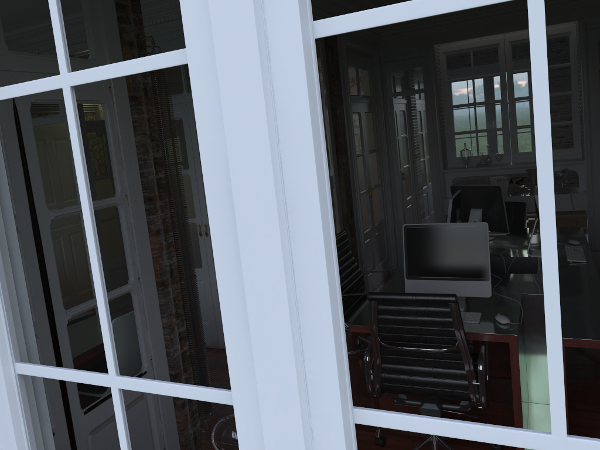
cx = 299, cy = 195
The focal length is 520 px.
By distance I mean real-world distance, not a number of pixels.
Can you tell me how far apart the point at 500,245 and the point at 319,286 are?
3906mm

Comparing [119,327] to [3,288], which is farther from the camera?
[119,327]

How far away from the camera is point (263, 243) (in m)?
0.73

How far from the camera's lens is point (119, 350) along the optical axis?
246 cm

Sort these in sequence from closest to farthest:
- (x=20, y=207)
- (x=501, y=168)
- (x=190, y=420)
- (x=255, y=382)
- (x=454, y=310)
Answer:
(x=255, y=382) → (x=20, y=207) → (x=454, y=310) → (x=190, y=420) → (x=501, y=168)

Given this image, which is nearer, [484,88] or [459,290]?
[459,290]

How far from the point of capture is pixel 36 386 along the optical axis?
47.9 inches

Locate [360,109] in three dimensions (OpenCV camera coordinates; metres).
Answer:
(0.66, -0.94, 5.65)

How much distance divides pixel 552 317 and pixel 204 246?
407 cm

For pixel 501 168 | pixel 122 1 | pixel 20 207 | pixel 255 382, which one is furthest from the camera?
pixel 501 168

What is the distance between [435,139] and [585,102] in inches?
62.3

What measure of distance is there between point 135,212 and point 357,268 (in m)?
2.06

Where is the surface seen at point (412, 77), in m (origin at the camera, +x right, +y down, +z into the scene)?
(1.33, -1.41, 6.17)

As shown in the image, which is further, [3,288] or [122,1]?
[122,1]

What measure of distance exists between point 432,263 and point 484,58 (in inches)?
155

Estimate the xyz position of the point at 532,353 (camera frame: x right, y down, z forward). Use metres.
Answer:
(1.39, 0.94, 3.11)

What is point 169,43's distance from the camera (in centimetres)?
434

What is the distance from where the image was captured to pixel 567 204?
5642mm

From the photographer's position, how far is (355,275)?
402cm

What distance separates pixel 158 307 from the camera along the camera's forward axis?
2.69m

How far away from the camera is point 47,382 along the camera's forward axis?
2.09 metres

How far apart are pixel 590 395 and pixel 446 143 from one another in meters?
3.66

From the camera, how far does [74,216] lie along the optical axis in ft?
7.44
